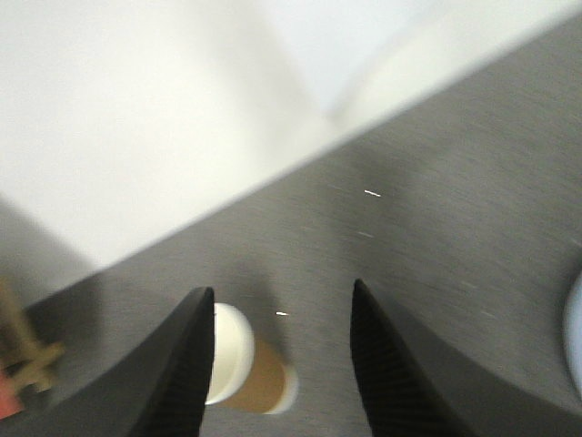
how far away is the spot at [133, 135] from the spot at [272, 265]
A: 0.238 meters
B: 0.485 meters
A

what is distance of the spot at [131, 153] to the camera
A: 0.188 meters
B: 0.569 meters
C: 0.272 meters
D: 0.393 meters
B

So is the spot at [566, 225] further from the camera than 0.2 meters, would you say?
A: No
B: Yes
B

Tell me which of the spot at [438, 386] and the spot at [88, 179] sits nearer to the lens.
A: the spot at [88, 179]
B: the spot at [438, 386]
B

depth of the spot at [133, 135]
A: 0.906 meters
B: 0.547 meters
B

